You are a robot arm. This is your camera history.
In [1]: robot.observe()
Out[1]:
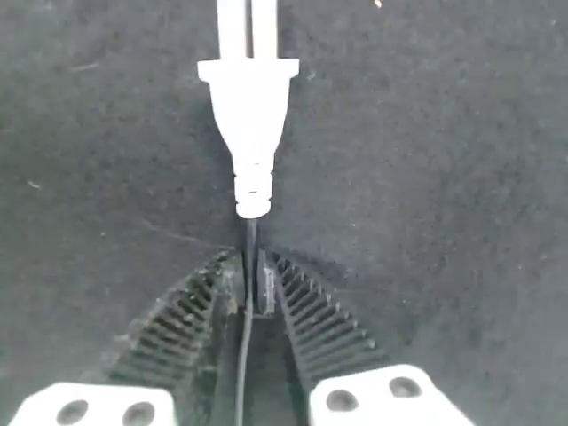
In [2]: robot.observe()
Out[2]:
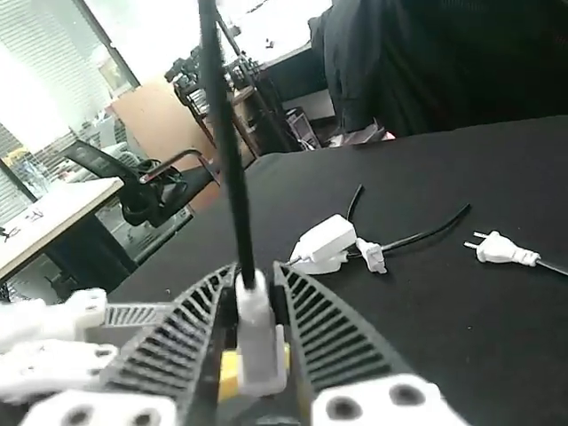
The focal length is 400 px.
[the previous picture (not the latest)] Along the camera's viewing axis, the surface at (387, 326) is 5.2 inches out.
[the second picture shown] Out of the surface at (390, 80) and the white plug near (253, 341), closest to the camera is the white plug near (253, 341).
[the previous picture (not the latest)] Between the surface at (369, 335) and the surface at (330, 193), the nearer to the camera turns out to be the surface at (369, 335).
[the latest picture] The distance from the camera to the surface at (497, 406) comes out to 8.9 inches.
